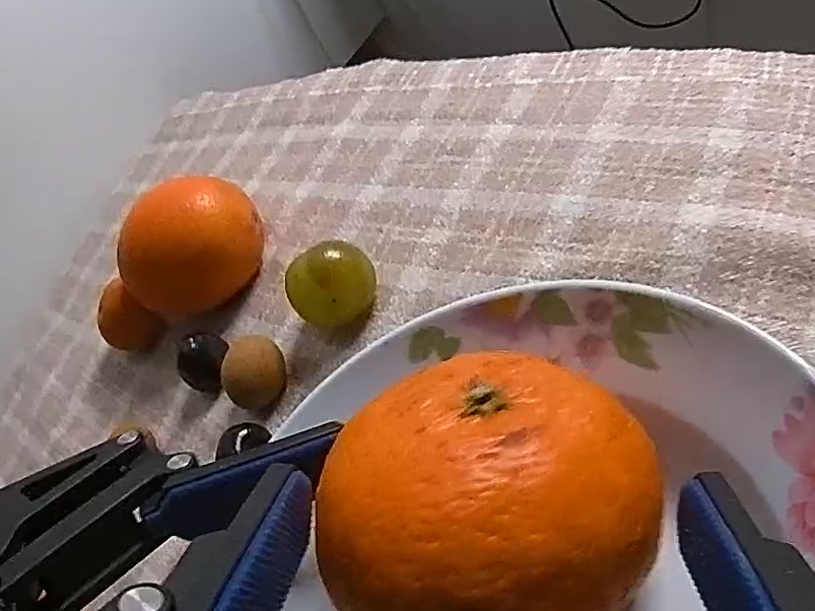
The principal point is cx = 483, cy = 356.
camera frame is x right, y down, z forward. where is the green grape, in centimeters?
-5.7, -1.2, 22.1
